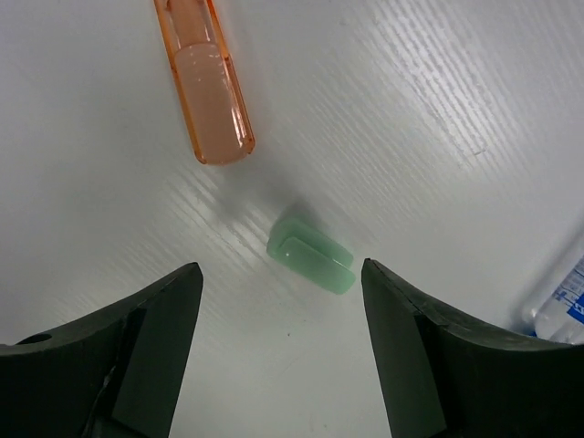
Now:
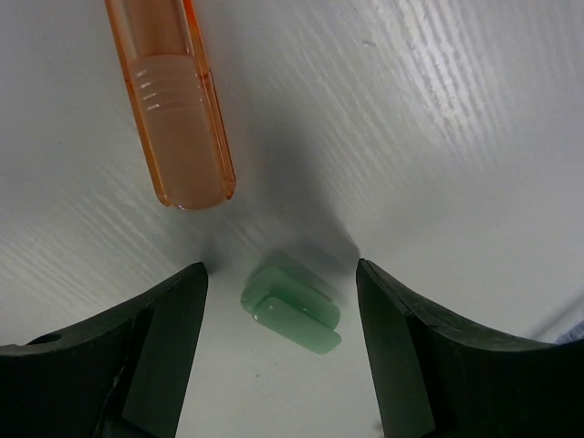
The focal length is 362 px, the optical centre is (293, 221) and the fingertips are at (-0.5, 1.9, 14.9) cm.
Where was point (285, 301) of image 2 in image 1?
[302, 242]
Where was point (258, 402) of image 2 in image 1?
[291, 366]
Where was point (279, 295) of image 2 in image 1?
[297, 237]
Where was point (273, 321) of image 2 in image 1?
[293, 260]
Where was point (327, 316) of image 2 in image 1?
[341, 257]
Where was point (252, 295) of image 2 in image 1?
[274, 239]
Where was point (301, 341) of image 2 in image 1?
[319, 282]
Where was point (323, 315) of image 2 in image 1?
[337, 256]
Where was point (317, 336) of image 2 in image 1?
[333, 274]
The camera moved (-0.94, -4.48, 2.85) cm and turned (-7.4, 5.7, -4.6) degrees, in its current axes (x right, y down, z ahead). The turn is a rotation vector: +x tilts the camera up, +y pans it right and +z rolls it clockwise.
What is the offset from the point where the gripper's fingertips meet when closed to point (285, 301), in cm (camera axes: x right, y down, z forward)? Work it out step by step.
Same point in image 1: (302, 242)
Lens distortion: small
With the camera's turn undone = (302, 242) rotated by (7.4, -5.7, 4.6) degrees = (266, 194)
Shift in y = 194 - 301 = -107 px
Pixels from centre = 194 - 221 = -27 px
Depth = (focal length * move down - pixels from centre * move ahead) / shift = (362 * (-4.48) - (-27) * 2.85) / (-107) = (-1621.76 - (-76.95)) / (-107) = -1544.81 / (-107) = 14.4 cm
Right of the camera = (x - centre x) * depth / focal length = (285 - 293) * 14.4 / 362 = -0.3 cm
Down from the camera = (y - centre y) * depth / focal length = (301 - 221) * 14.4 / 362 = 3.2 cm
Offset = (right, down, depth) - fingertips = (-0.3, 3.2, 14.4) - (-0.5, 1.9, 14.9) = (0.2, 1.3, -0.5) cm
Is that point where the fingertips would close? yes
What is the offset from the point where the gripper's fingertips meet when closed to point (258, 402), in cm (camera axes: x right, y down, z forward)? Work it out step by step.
Same point in image 1: (291, 366)
Lens distortion: small
With the camera's turn undone = (291, 366) rotated by (7.4, -5.7, 4.6) degrees = (246, 313)
Shift in y = 313 - 402 = -89 px
Pixels from centre = 313 - 221 = 92 px
Depth = (focal length * move down - pixels from centre * move ahead) / shift = (362 * (-4.48) - 92 * 2.85) / (-89) = (-1621.76 - 262.2) / (-89) = -1883.96 / (-89) = 21.2 cm
Right of the camera: about -2.1 cm
Down from the camera: about 10.8 cm
Offset = (right, down, depth) - fingertips = (-2.1, 10.8, 21.2) - (-0.5, 1.9, 14.9) = (-1.6, 8.9, 6.3) cm
Is that point where the fingertips would close? no
